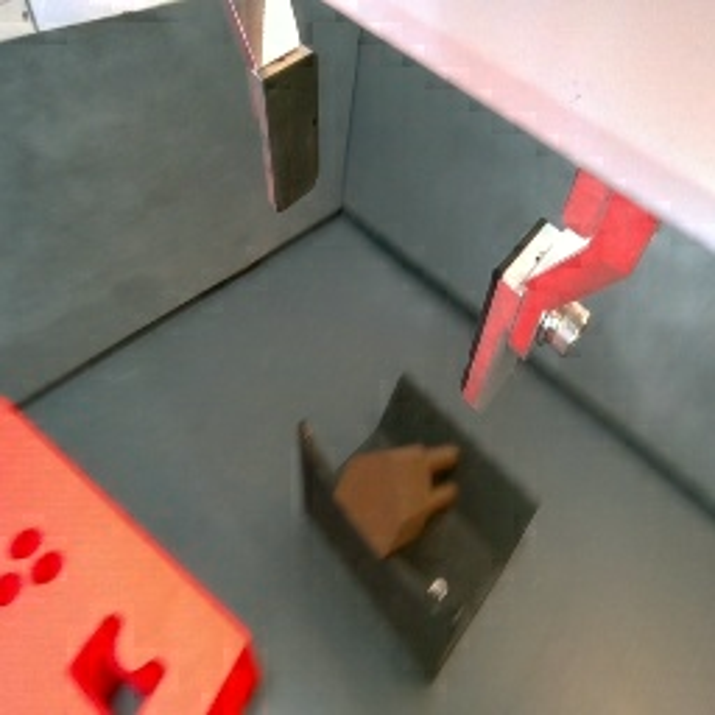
I want to know how far the spot at (534, 40) is from the camera. [centimetres] Just the number.
7
Is the spot at (143, 551) less than 30 centimetres away from where the picture was taken? Return a boolean.
true
How much extra depth does the spot at (194, 300) have over the spot at (492, 492), in centimetres? Just the number.
14
Please compare the spot at (529, 263) and the spot at (576, 632) and say which is nearer to the camera.
spot at (529, 263)
